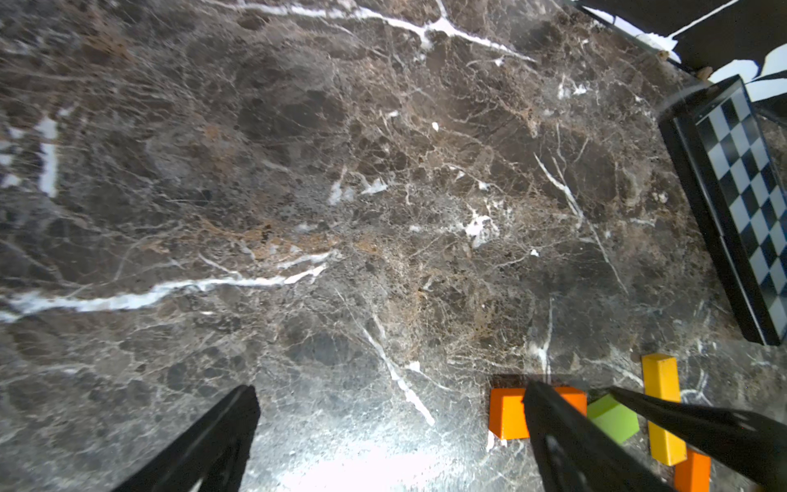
- the orange bar at column 692, row 472 horizontal offset from tool tip: Right 30.1 cm.
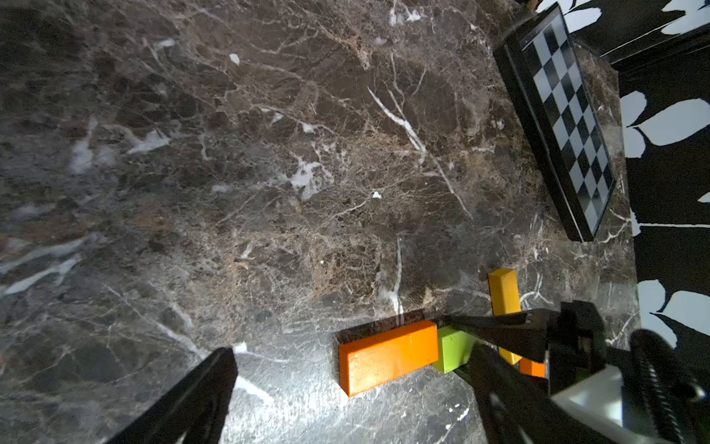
- the shorter green block horizontal offset from tool tip: Right 9.8 cm.
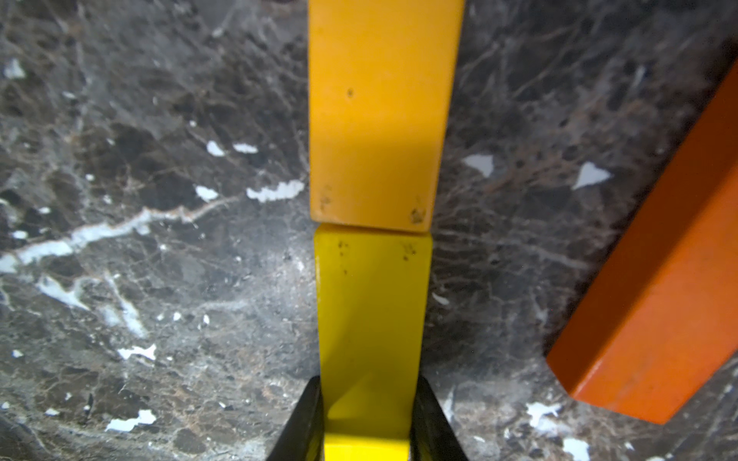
- the orange bar at column 649, row 335 horizontal offset from tool tip: Right 7.1 cm.
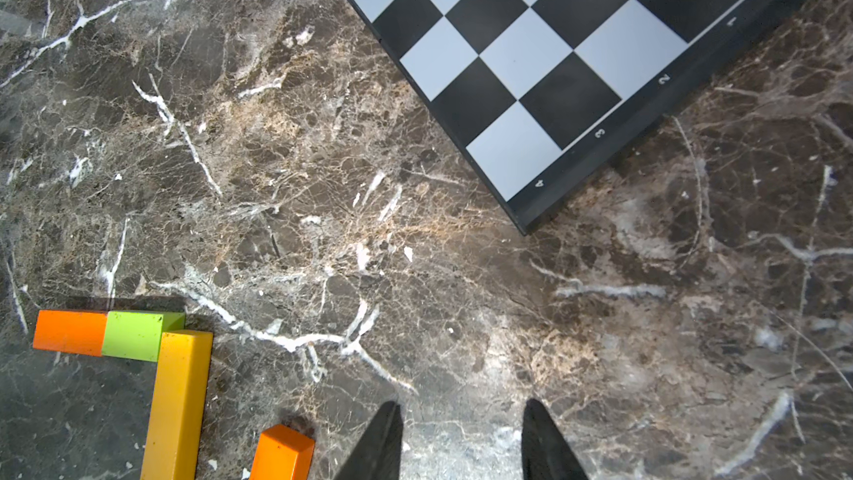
- the orange block at column 284, row 449 horizontal offset from tool tip: Left 9.6 cm.
